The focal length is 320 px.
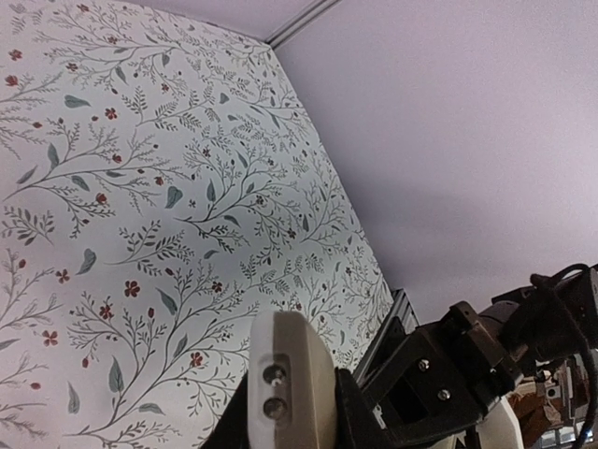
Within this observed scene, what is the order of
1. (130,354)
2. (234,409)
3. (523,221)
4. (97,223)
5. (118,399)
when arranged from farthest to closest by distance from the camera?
(523,221) > (97,223) > (130,354) > (118,399) > (234,409)

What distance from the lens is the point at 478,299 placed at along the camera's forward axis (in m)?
0.688

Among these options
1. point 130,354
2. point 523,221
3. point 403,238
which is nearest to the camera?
point 130,354

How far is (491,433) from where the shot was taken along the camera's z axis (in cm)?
14.3

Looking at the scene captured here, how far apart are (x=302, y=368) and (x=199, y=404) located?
0.271 meters

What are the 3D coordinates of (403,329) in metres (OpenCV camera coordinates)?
(0.246, 0.251, 0.679)

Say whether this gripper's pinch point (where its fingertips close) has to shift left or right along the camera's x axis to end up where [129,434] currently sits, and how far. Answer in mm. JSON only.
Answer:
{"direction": "left", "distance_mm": 144}

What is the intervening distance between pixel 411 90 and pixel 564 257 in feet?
1.748

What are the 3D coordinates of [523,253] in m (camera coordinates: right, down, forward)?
(0.525, 0.075, 0.607)

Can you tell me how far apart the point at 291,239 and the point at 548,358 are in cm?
38.7

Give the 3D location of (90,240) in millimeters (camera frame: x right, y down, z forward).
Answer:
(-189, 19, 251)

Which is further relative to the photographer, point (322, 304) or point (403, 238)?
point (403, 238)

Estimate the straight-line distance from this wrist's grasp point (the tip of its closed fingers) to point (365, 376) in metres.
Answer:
0.488

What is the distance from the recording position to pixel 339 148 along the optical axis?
771mm

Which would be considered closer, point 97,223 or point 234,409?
point 234,409

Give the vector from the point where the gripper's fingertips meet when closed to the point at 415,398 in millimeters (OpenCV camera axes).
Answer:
(69, 51, 64)

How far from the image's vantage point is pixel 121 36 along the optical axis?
1.163ft

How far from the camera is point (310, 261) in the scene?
512mm

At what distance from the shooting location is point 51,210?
0.229 metres

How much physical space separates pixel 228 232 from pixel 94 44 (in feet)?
1.023

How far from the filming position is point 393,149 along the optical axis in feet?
2.317

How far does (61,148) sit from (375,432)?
33.7 cm

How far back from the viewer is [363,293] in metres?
0.615

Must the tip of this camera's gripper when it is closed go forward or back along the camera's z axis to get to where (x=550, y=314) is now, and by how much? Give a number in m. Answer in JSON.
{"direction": "forward", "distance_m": 0.071}

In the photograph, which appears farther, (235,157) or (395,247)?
(395,247)

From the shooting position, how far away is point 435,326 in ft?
0.560

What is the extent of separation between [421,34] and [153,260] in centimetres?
69.6
